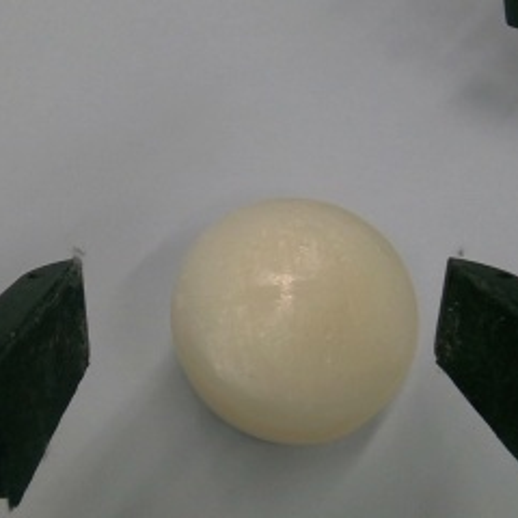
<question>how wide would u say the cream ball is</question>
<answer>6.4 centimetres</answer>
<question>What's the camera's distance to the cream ball?</question>
<answer>11.6 centimetres</answer>
